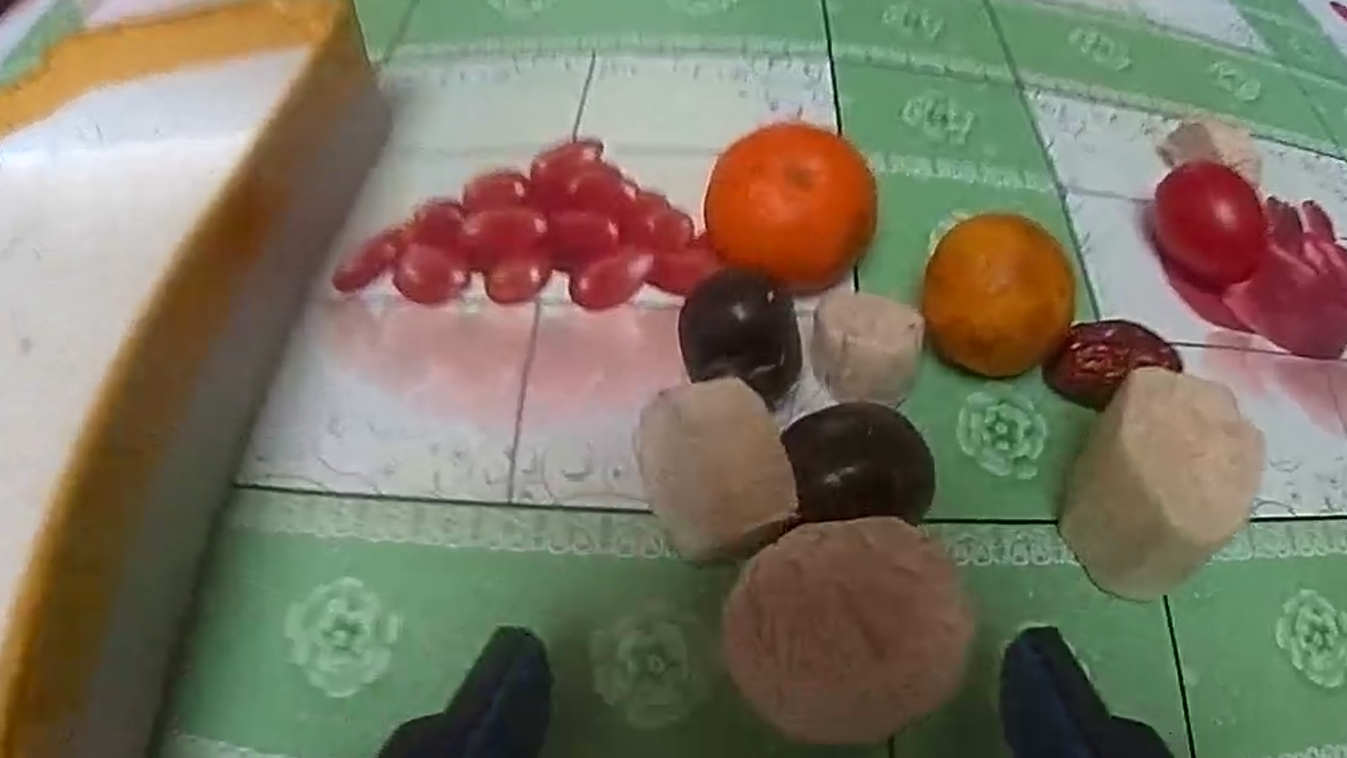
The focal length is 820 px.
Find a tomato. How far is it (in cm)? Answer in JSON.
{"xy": [1211, 219], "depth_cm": 17.1}
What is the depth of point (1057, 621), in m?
0.140
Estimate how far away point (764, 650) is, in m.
0.108
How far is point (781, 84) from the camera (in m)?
0.210
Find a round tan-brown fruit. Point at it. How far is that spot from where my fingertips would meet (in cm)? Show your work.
Where the fingertips would meet: at (769, 639), depth ~ 13.1 cm
Round tan-brown fruit: at (848, 623), depth ~ 10.9 cm
Forward = object depth - fingertip depth = 10.9 - 13.1 = -2.2 cm
Right of the fingertips ~ 1.1 cm
Down from the fingertips ~ -0.8 cm
Total distance = sqrt(forward**2 + right**2 + down**2) = sqrt((-2.2)**2 + 1.1**2 + (-0.8)**2) = 2.6 cm
